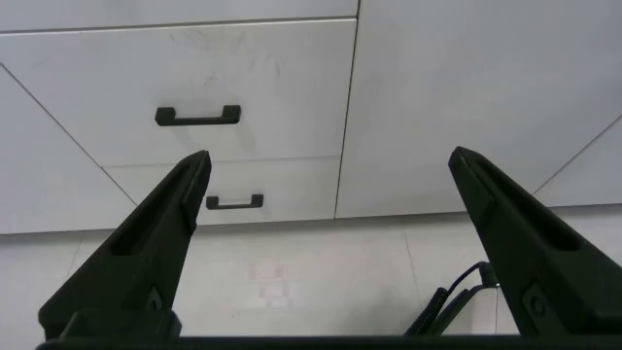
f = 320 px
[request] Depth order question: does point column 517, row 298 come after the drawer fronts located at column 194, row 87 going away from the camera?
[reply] no
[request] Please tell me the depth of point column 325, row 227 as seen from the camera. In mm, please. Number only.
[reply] 758
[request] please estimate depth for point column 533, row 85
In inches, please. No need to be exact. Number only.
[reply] 15
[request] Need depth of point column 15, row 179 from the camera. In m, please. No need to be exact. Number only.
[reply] 0.51
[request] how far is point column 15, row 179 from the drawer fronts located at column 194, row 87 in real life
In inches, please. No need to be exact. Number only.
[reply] 15
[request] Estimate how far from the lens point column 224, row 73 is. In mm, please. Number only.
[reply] 355
